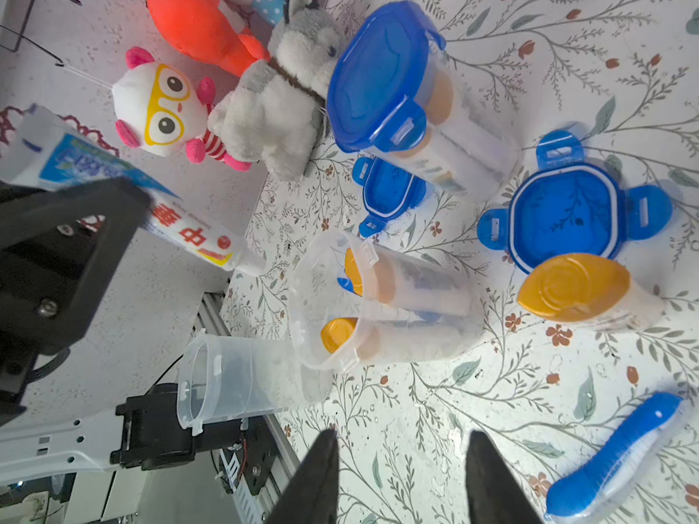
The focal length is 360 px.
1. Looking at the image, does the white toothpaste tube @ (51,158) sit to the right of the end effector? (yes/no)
no
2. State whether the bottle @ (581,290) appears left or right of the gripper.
In the photo, the bottle @ (581,290) is found to the right of the gripper.
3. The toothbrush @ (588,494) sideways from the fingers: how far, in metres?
The sideways correction needed to align the end effector with the toothbrush @ (588,494) is 0.11 metres right.
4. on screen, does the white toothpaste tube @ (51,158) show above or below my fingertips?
In the camera image, the white toothpaste tube @ (51,158) is above the fingertips.
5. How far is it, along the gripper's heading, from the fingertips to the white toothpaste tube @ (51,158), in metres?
Only counting the approach direction, the white toothpaste tube @ (51,158) is forward of the fingertip plane by 0.07 metres.
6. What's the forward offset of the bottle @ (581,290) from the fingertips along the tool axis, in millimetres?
In the pointing direction, the distance still to close between the jaws and the bottle @ (581,290) is 57 millimetres.
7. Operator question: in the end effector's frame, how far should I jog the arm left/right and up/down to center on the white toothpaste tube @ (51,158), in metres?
The alignment correction needed for the white toothpaste tube @ (51,158) in the gripper frame is 0.13 metres left and 0.06 metres up.
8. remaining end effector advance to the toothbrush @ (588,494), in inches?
The remaining forward travel before the fingers are even with the toothbrush @ (588,494) is 3 inches.
